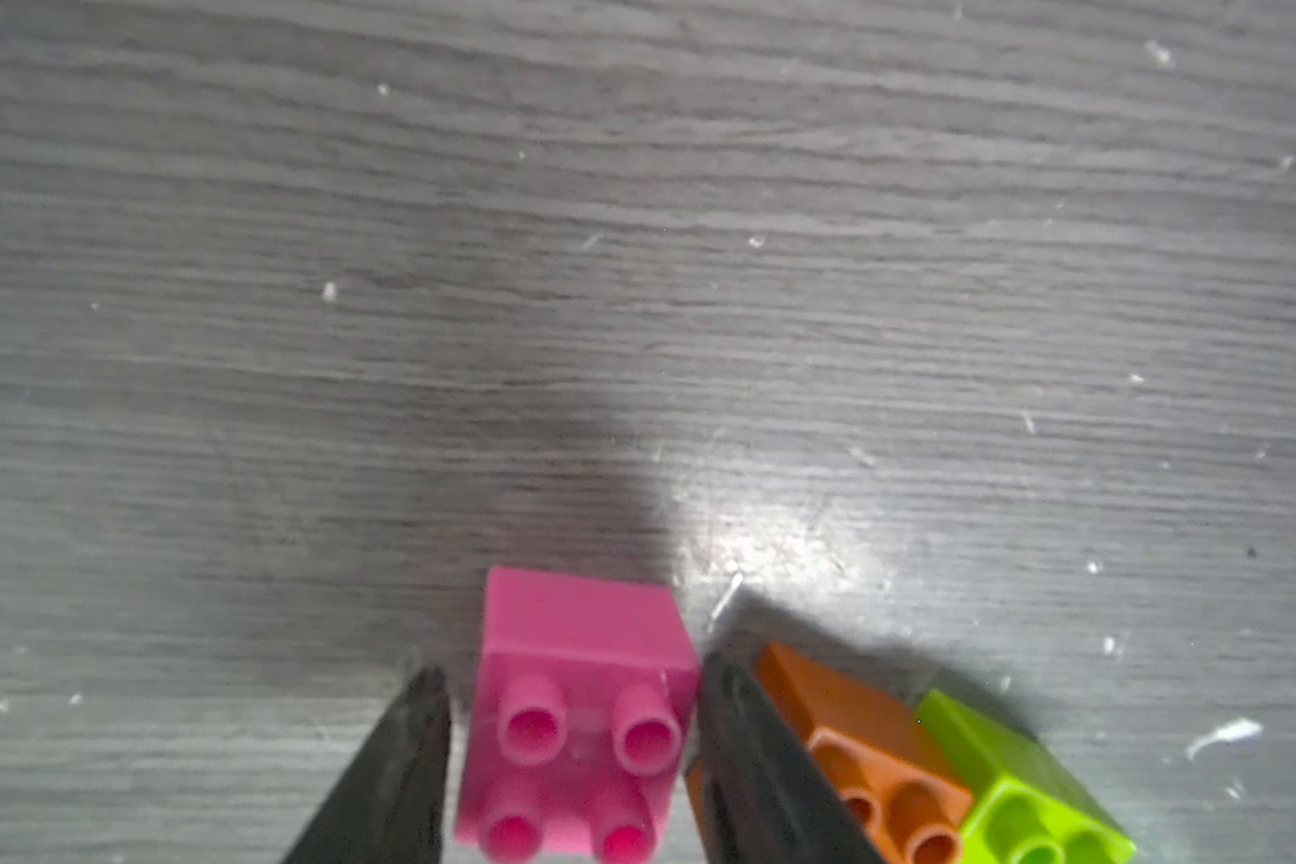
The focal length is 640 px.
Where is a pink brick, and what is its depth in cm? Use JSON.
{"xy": [577, 734], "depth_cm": 8.8}
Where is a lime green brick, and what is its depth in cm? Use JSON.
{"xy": [1018, 820], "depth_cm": 9.9}
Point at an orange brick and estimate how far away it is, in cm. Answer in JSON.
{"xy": [872, 742], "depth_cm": 9.8}
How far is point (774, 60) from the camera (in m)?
0.091
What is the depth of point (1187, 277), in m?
0.105
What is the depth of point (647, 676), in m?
0.089
